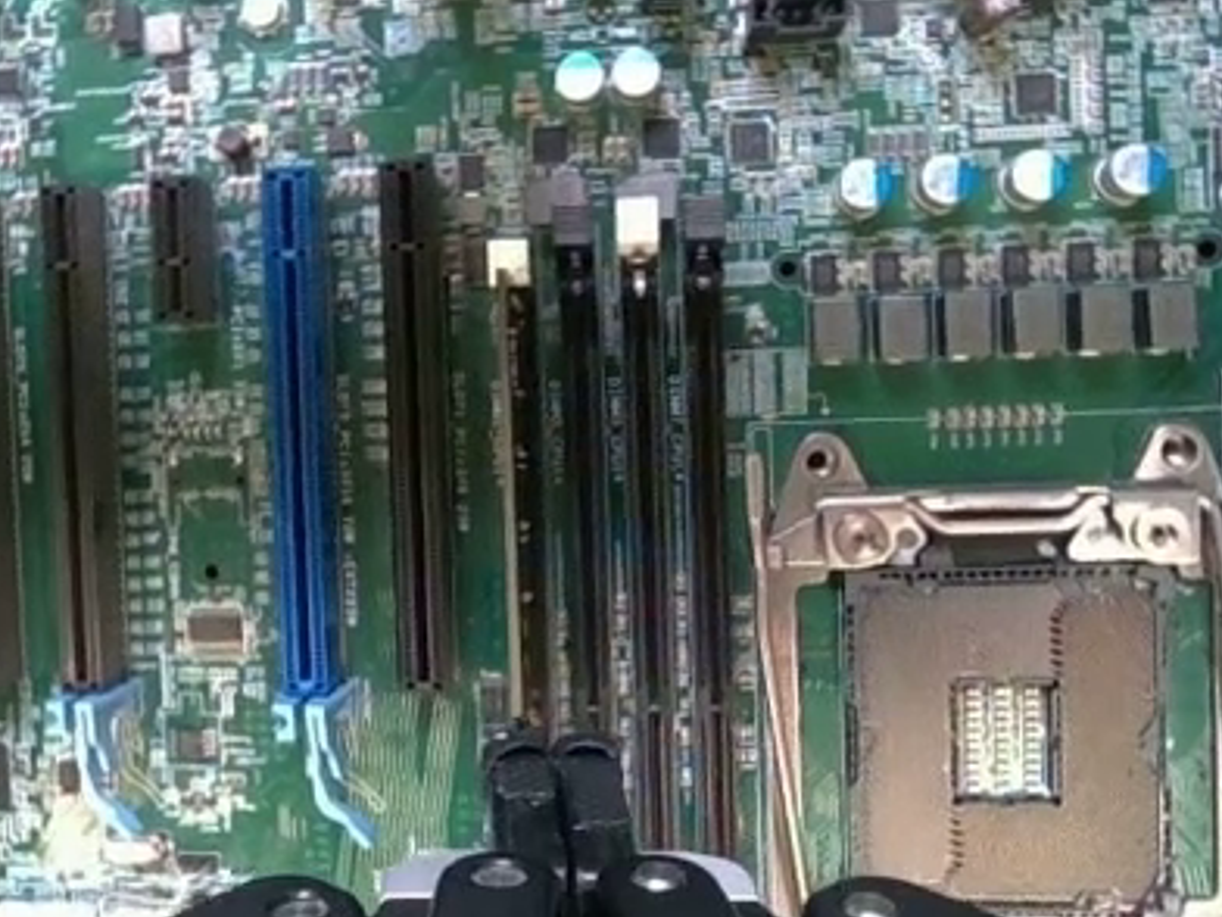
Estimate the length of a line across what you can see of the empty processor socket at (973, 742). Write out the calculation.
Actual size ≈ 4.8 cm
Opposite edges: (855, 742), (1161, 742)
Size in the image = 1161 − 855 = 306 px
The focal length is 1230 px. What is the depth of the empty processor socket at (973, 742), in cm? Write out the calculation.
Depth = focal length × actual size ÷ size in the image = 1230 × 4.8 ÷ 306 = 19.3 cm
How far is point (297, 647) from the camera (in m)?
0.210
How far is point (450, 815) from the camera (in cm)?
21.7
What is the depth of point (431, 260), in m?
0.207
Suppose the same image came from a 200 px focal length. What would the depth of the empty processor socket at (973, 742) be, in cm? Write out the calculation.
Depth = focal length × actual size ÷ size in the image = 200 × 4.8 ÷ 306 = 3.1 cm
